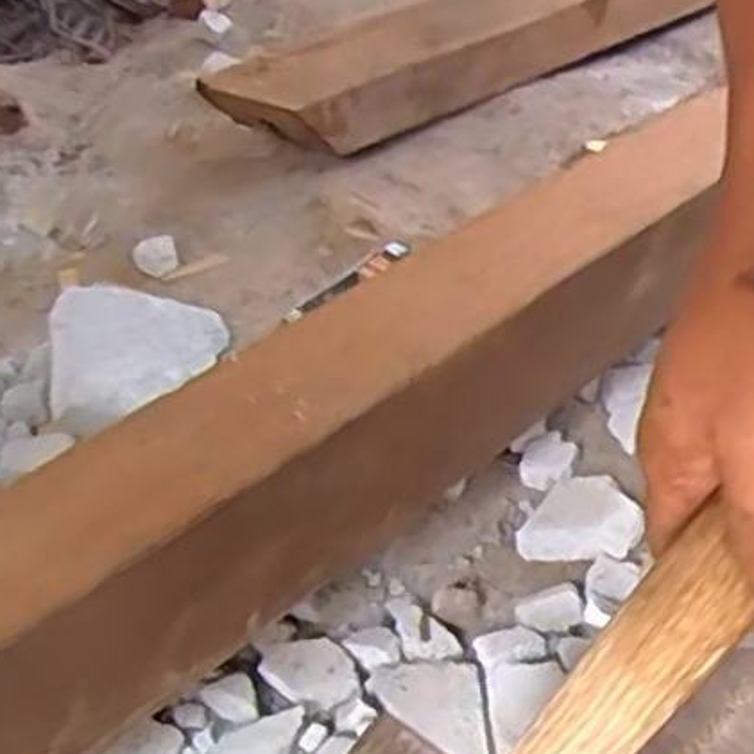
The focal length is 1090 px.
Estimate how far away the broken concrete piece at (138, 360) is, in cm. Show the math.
Endpoints: (49, 346), (228, 346)
Physical span ~ 12.6 cm
Apparent span = 228 - 49 = 179 px
Distance = focal length * physical span / apparent span = 1090 * 12.6 / 179 = 76.7 cm
